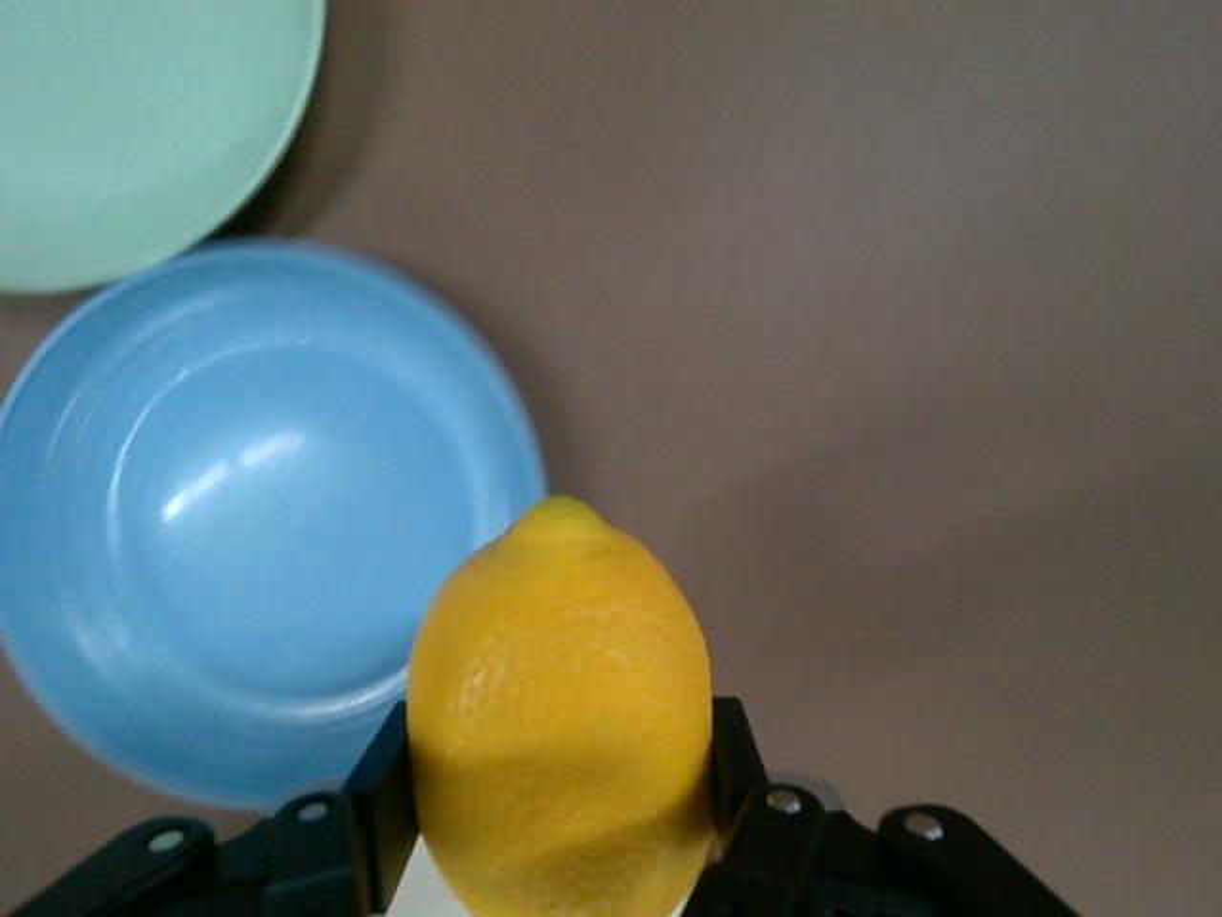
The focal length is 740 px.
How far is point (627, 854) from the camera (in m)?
0.132
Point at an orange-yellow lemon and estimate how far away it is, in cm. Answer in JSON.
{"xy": [560, 719], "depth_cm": 13.2}
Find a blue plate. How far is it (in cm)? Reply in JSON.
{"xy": [251, 507], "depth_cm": 28.2}
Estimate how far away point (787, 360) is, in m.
0.291
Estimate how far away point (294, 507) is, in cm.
28.2
